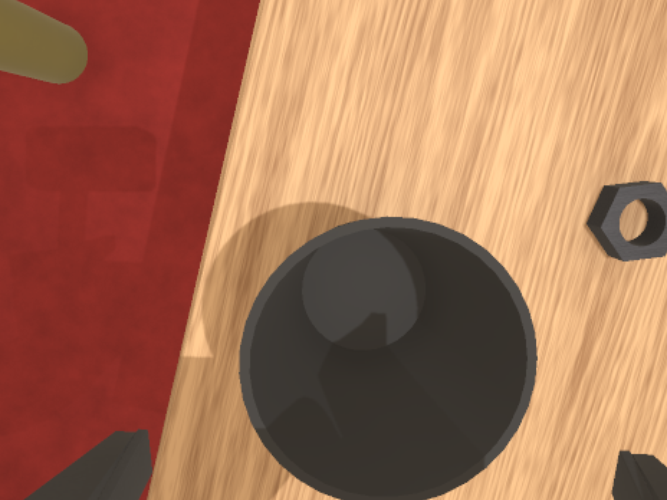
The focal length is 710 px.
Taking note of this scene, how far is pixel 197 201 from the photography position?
114.3 cm

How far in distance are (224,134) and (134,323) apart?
0.34m

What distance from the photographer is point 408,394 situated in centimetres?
26.8

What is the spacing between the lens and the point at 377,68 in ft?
1.00

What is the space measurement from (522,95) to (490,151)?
0.03 m

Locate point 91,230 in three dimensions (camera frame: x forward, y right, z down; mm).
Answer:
(1145, -380, -30)

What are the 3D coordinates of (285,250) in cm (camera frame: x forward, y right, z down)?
(31.4, -2.1, 0.0)

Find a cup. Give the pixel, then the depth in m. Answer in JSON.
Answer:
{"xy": [387, 361], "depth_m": 0.302}

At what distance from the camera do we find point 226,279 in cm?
31.5

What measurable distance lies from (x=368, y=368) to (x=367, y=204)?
71 millimetres

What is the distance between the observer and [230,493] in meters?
0.33

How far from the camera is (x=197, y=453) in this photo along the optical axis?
0.33 m

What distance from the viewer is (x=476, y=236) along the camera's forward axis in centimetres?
31.5

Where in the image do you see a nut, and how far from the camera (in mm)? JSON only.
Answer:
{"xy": [654, 229], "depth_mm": 308}

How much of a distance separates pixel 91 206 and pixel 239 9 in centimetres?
38.3

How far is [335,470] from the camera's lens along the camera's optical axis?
218 mm
